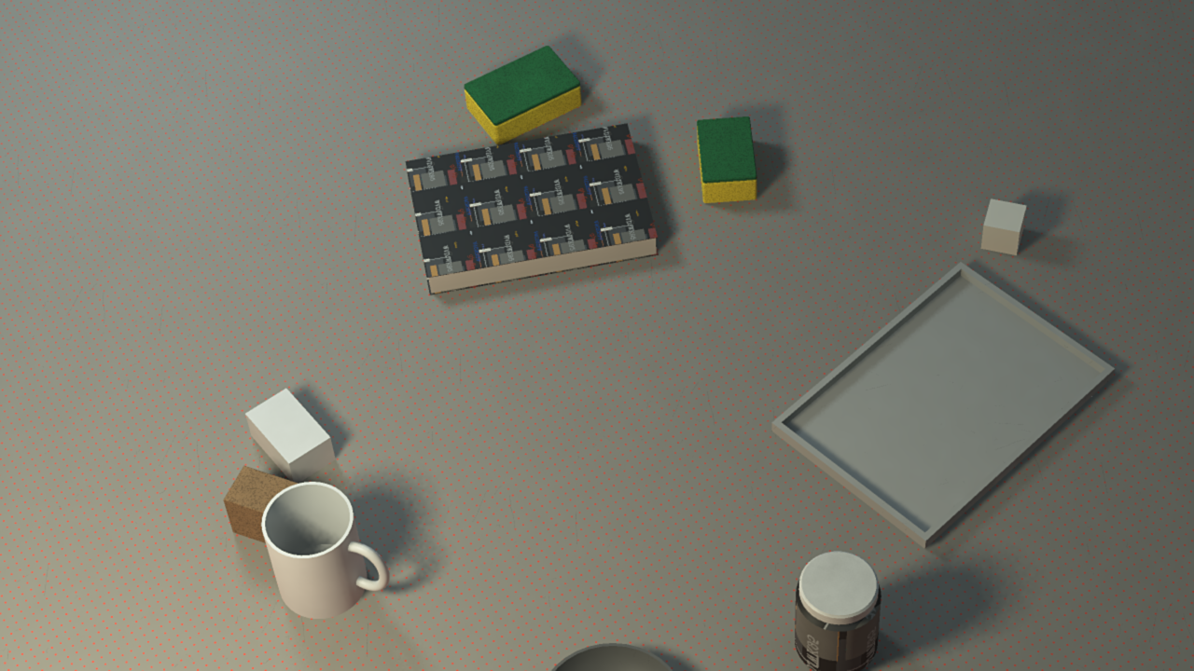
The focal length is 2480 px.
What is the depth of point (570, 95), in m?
2.78
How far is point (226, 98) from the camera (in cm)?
284.5
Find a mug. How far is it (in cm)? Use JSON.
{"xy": [314, 531], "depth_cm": 243.7}
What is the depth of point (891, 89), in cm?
280.0
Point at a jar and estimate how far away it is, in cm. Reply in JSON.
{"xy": [837, 612], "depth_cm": 225.8}
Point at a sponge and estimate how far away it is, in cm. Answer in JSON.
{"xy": [727, 159], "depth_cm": 269.5}
